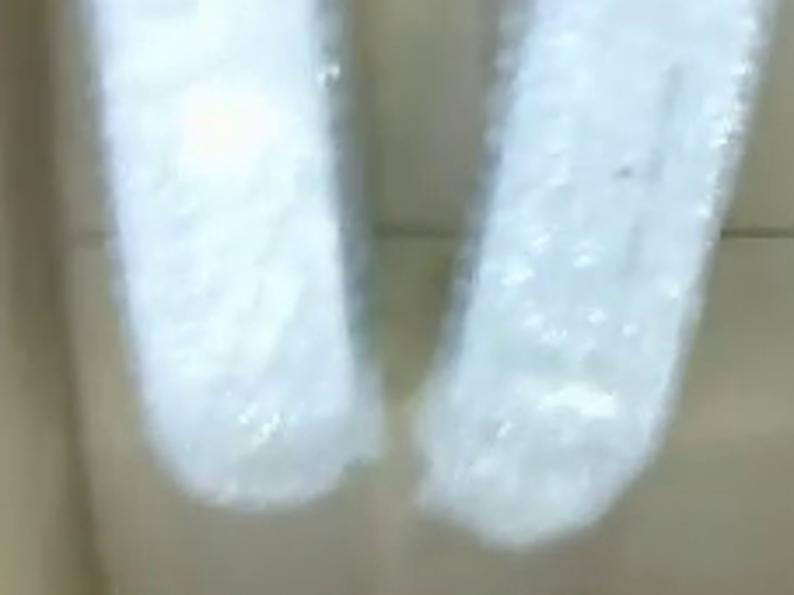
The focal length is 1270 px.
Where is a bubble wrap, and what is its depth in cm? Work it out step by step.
Pixel: (638, 26)
Endpoints: (494, 137), (729, 194)
Size in the image = √((729 − 494)² + (194 − 137)²) = 242 px
True size ≈ 5.4 cm
Depth = focal length × true size / size in the image = 1270 × 5.4 / 242 = 28.3 cm
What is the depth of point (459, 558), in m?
0.373
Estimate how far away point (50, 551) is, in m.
0.337
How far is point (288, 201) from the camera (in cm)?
27.2
